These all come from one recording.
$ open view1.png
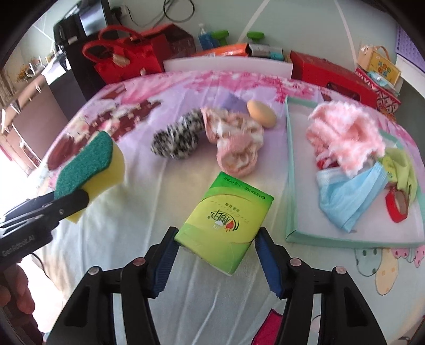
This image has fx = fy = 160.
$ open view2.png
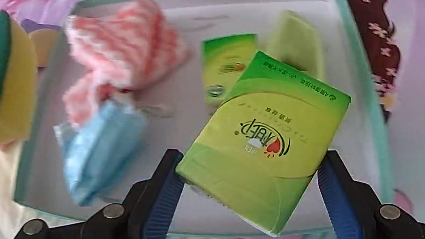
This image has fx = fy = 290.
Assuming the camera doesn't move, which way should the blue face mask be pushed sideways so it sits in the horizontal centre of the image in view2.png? right
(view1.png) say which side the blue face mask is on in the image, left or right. right
